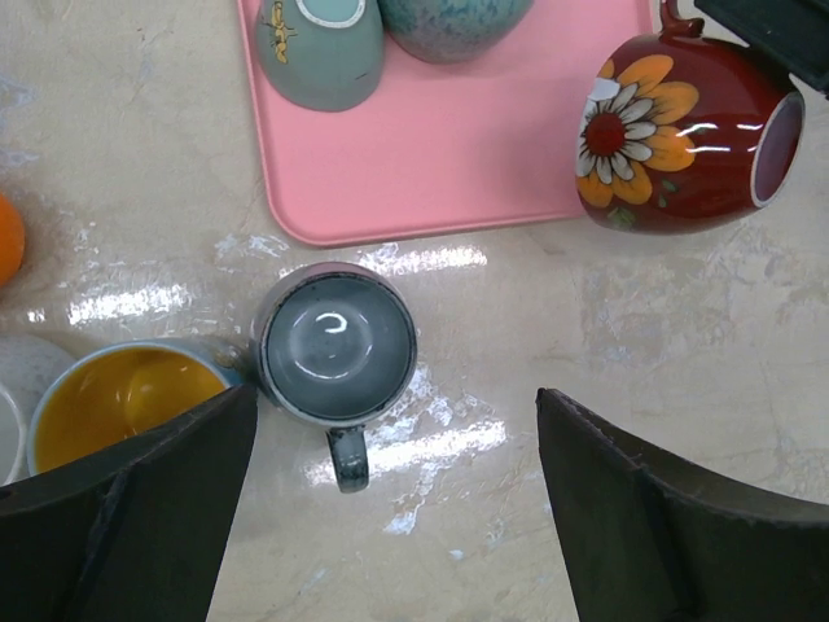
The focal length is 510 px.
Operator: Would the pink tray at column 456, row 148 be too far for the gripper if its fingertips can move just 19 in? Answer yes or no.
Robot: no
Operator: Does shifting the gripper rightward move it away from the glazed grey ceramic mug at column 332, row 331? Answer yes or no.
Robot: yes
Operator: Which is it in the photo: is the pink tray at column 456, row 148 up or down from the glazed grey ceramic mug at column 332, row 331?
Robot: up
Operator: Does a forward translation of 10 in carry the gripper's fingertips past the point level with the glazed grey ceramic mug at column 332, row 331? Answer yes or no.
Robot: yes
